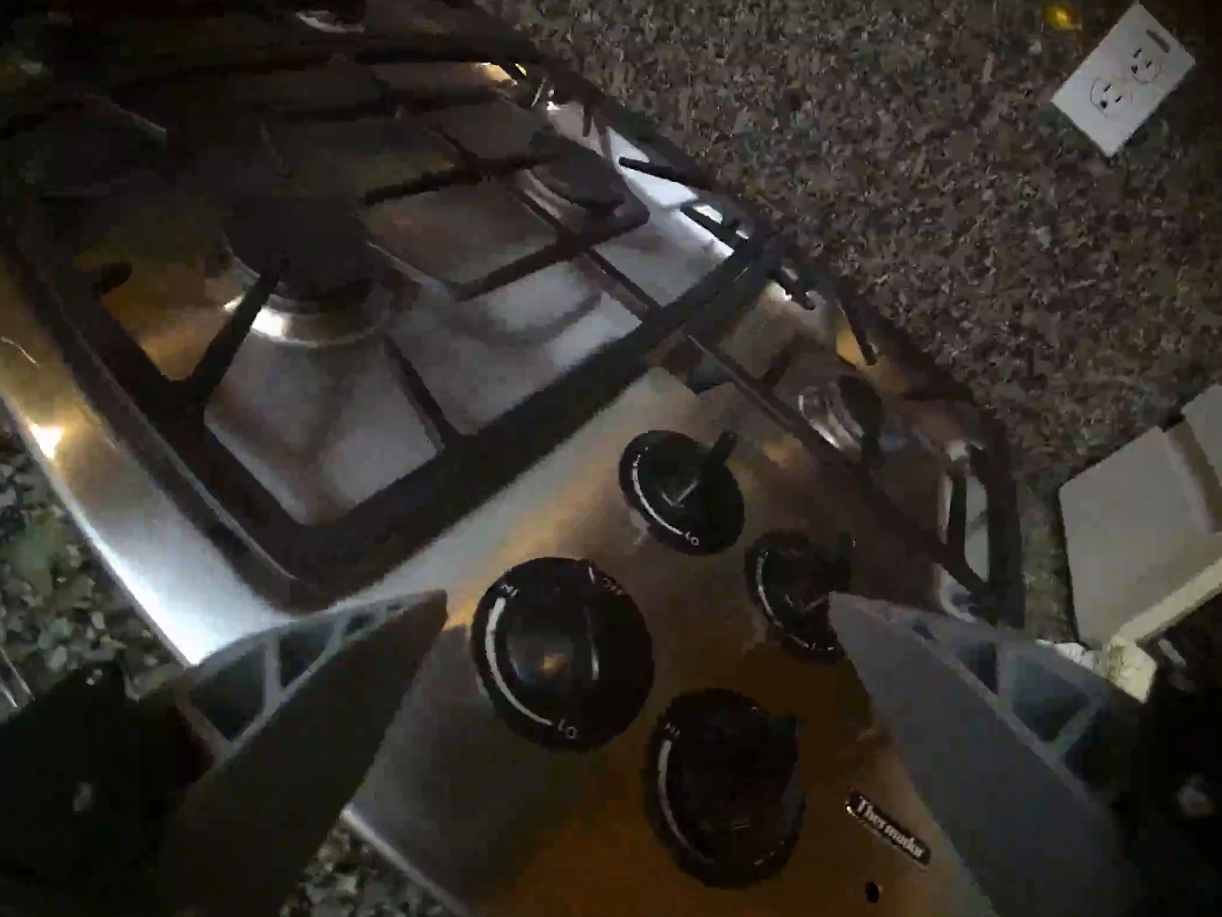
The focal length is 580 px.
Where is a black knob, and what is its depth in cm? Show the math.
Position in the image: (562, 652)
Edge pixels: (527, 561), (600, 746)
Size in pixels = sqrt((600 - 527)^2 + (746 - 561)^2) = 199 px
Physical size: about 6.8 cm
Distance from the camera = focal length * physical size / size in pixels = 580 * 6.8 / 199 = 19.8 cm
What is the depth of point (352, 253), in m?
0.256
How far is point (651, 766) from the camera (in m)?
0.187
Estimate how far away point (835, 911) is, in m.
0.183
